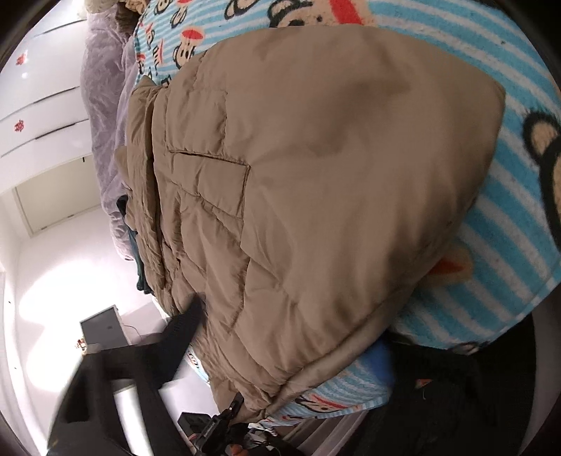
> Estimate the distance between the camera and the point at column 196, row 260.
21.3 cm
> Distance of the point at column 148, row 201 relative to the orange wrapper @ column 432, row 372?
I can't tell, because I don't see any orange wrapper.
